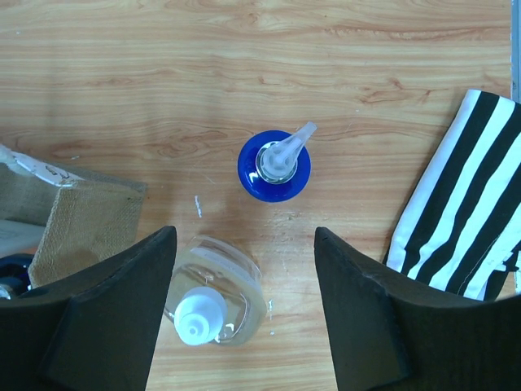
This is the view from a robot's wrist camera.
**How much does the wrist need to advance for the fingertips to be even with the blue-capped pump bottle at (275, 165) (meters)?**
0.058 m

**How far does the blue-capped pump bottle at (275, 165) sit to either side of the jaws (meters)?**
right by 0.017 m

